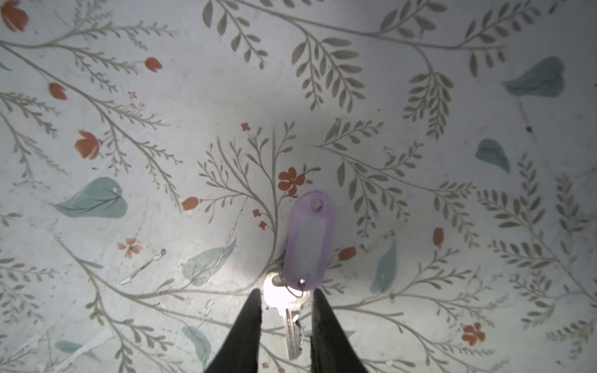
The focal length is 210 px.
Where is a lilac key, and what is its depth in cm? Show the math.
Position in the image: (313, 215)
Edges: (302, 289), (318, 191)
Span in pixels = √((318 - 302)² + (289 - 191)²) = 99 px
Physical span ≈ 4.8 cm
Distance = focal length × physical span / span in pixels = 210 × 4.8 / 99 = 10.2 cm
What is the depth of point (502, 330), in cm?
12.5
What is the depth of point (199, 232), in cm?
10.7
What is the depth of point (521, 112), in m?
0.106
